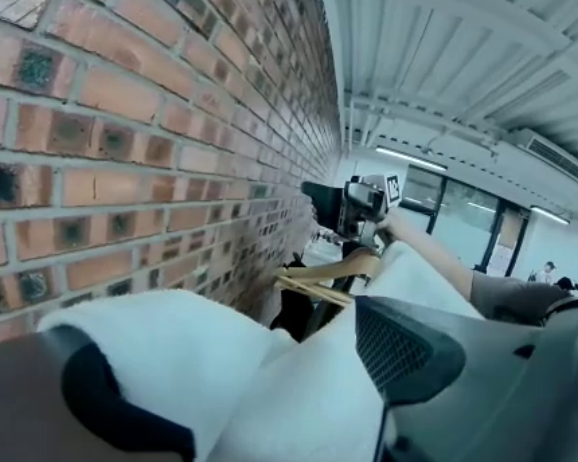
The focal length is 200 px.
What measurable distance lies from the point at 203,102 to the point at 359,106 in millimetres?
2261

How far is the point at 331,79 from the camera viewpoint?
45.96 inches

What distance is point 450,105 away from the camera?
65.99 inches

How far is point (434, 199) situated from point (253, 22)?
15.377 feet

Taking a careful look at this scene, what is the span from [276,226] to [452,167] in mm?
4235

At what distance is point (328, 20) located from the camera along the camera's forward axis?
70.9 centimetres

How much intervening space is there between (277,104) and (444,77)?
1883 mm

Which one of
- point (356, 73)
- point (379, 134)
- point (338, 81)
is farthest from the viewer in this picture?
point (379, 134)

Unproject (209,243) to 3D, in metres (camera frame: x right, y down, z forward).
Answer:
(-0.204, 0.036, 0.499)

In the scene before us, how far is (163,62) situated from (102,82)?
0.320 ft

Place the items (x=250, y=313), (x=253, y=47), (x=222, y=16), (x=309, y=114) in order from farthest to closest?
(x=250, y=313) > (x=309, y=114) > (x=253, y=47) > (x=222, y=16)

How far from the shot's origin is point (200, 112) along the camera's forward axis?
307 millimetres

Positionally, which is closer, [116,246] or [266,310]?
[116,246]

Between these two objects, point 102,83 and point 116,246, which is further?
point 116,246

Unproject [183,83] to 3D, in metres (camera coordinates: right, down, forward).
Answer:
(-0.166, -0.231, 0.245)

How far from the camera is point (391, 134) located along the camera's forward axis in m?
3.237

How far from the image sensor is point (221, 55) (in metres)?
0.282

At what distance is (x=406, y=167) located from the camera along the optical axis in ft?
11.753

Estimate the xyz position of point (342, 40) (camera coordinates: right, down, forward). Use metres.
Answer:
(0.495, -1.592, 1.270)

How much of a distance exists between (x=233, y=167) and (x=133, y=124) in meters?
0.287

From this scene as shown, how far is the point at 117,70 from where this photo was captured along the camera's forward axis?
146 mm

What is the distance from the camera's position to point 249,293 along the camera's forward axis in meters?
0.995
